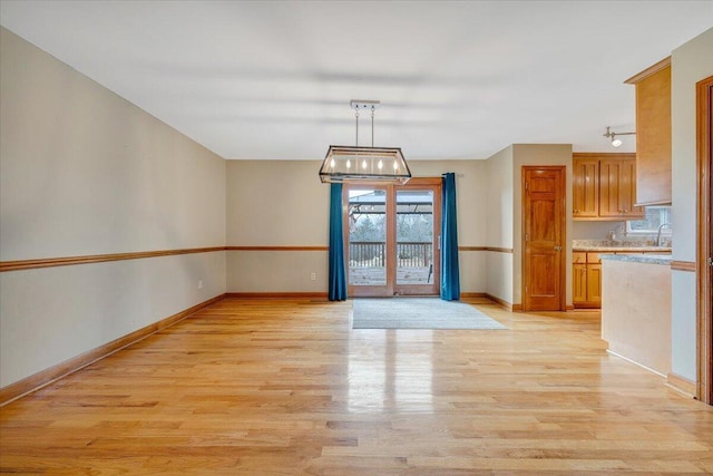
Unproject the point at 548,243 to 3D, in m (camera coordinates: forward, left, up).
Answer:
(5.38, -2.89, -0.08)

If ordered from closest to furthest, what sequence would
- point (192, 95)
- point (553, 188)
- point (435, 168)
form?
1. point (192, 95)
2. point (553, 188)
3. point (435, 168)

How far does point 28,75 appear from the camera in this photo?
257cm

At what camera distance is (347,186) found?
21.2ft

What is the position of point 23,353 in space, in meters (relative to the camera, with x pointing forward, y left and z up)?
(2.52, 2.35, -0.82)

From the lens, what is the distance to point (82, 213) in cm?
308

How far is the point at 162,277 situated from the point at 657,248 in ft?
23.0

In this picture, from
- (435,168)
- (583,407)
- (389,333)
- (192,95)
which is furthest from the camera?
(435,168)

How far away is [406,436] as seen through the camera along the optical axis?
6.67 ft

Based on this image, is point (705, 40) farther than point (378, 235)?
No

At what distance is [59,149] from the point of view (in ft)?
9.31

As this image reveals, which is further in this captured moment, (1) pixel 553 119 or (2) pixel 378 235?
(2) pixel 378 235

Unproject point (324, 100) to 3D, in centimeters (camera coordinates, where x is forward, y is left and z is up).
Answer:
(358, 32, 137)

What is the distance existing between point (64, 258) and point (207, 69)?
1.91m

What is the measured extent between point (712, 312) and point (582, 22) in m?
2.09

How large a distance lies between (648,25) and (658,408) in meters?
2.51

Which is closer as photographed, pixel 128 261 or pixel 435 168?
pixel 128 261

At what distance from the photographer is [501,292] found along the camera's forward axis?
5797 mm

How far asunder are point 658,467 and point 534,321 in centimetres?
307

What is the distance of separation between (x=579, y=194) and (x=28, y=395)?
22.9ft

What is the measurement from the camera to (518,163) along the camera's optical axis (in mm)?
5379

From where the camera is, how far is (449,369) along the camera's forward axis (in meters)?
3.03

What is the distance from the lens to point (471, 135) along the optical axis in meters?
4.87
